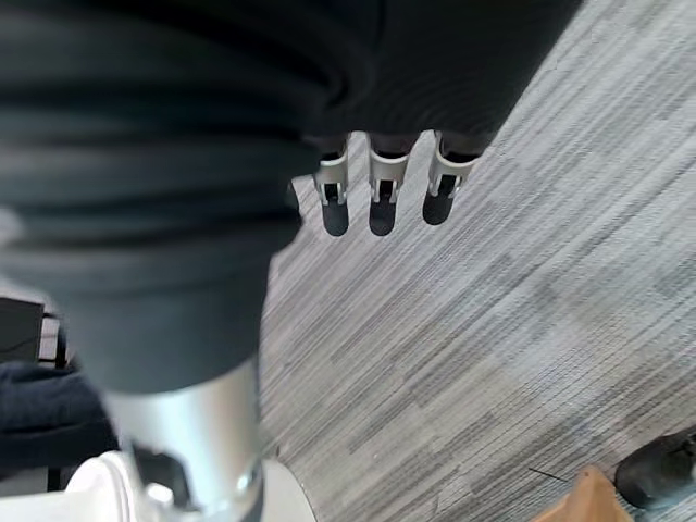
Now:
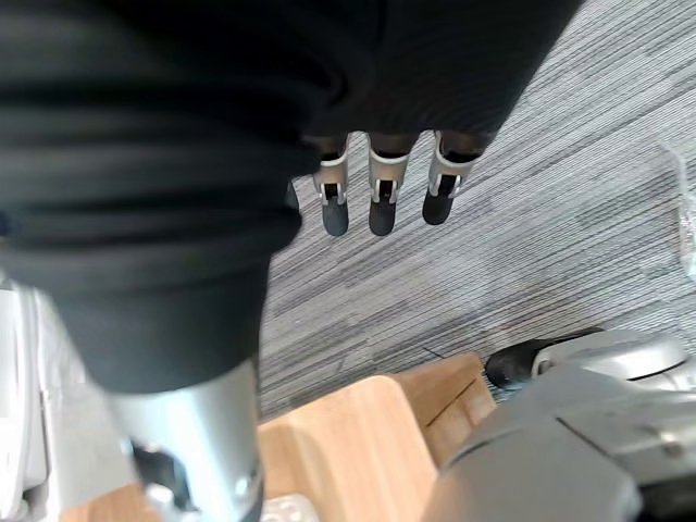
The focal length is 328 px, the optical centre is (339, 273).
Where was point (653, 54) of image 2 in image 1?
[668, 117]
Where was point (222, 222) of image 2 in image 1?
on the gripper
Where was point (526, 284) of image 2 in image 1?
[627, 371]
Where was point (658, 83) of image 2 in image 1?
[686, 140]
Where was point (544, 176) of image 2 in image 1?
[600, 252]
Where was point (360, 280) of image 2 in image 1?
[432, 395]
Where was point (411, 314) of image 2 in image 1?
[502, 428]
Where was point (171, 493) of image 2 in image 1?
on the gripper
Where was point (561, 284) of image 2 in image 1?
[668, 363]
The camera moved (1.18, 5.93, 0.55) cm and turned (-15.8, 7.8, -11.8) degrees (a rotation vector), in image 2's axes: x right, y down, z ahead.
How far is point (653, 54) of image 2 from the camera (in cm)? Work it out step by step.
Same point in image 1: (668, 117)
Lens distortion: too large to triangulate
Depth ~ 48.6 cm
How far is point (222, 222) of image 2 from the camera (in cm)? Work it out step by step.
Same point in image 1: it moves with the camera, so can't triangulate
Depth ~ 5.3 cm
